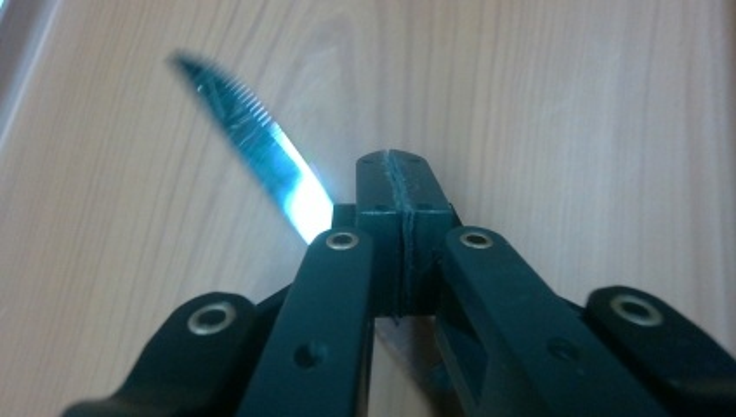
[INFO] viewer distance to the blade at (250, 134): 5.0 inches.
[INFO] closer: pixel (92, 122) or pixel (268, 178): Pixel (268, 178).
[INFO] pixel (21, 325) distance from lens: 4.9 inches.
[INFO] farther one between pixel (342, 127) and pixel (228, 353): Pixel (342, 127).
[INFO] camera range to pixel (544, 245): 3.9 inches.
[INFO] pixel (92, 122) → the blade at (250, 134) length: 2.7 inches.
[INFO] depth at pixel (330, 303): 2.4 inches.
[INFO] pixel (330, 303)–pixel (21, 325) distance: 5.1 inches.
